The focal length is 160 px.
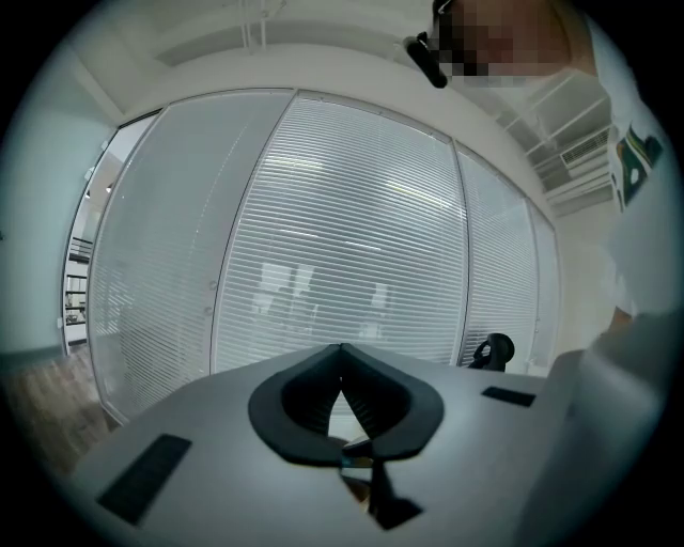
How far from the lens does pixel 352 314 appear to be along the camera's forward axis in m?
0.57

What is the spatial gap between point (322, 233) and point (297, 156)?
37.4 centimetres

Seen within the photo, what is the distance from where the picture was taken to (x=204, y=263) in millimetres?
479

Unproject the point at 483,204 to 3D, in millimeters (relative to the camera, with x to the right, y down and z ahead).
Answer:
(898, -425, 786)

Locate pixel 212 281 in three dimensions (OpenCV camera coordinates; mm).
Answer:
(-459, 36, 479)

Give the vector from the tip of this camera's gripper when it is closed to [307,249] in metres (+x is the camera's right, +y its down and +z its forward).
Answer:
(-0.132, -0.131, 0.452)

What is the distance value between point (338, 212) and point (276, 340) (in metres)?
0.52

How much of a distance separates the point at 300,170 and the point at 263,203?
0.683 feet

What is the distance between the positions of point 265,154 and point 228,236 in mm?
393

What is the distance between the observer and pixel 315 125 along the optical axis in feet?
2.07

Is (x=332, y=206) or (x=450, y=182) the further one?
(x=450, y=182)

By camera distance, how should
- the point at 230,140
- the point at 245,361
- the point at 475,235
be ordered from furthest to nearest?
the point at 475,235 > the point at 230,140 > the point at 245,361

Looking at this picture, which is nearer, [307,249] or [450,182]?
[307,249]

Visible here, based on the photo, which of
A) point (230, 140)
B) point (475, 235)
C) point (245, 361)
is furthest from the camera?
point (475, 235)

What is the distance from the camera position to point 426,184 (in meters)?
0.71

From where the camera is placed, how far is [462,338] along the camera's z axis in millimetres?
652

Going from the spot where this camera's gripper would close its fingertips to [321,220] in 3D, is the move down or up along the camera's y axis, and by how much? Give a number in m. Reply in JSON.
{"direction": "up", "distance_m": 0.243}

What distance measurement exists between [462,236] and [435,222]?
186mm

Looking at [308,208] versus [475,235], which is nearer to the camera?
[308,208]

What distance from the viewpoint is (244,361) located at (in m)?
0.47

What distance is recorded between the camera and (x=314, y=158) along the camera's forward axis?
0.61m

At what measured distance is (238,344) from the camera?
18.78 inches

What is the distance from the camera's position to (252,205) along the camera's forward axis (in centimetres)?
53.8

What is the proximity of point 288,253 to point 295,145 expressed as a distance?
50.2cm

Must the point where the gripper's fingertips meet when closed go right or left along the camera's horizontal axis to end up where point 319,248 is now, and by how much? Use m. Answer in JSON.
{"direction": "left", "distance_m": 0.091}

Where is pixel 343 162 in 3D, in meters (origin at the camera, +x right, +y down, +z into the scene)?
(0.006, -0.478, 0.631)

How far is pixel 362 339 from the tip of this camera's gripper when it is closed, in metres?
0.50
